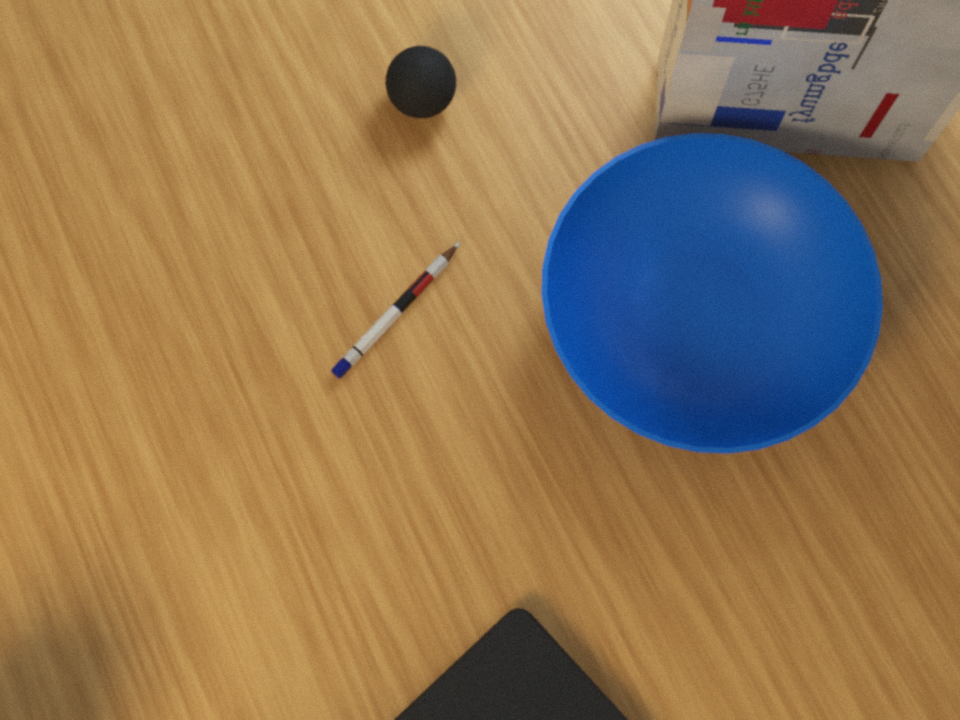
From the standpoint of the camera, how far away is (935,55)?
1.955 ft

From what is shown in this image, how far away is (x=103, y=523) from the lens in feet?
2.14

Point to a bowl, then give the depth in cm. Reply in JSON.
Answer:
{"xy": [712, 293], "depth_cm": 68.1}

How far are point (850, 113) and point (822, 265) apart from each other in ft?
0.28

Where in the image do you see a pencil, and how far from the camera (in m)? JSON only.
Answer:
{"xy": [392, 313], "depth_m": 0.677}

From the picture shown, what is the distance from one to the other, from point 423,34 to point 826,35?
26.1 cm

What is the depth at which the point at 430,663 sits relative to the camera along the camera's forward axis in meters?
0.63

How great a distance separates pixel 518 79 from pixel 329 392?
22.9 centimetres

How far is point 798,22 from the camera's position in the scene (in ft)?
1.90

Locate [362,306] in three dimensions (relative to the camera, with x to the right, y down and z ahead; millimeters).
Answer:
(-69, -31, 686)

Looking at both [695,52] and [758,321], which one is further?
[758,321]

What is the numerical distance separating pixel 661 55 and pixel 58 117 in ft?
1.22

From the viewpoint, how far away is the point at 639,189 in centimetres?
67.7

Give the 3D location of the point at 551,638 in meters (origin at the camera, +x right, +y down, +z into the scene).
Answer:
(0.038, 0.147, 0.621)

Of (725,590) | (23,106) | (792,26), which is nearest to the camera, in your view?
(792,26)

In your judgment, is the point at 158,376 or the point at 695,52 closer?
the point at 695,52

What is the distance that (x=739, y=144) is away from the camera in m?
0.66

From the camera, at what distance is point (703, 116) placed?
2.219 ft

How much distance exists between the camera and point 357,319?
2.245ft
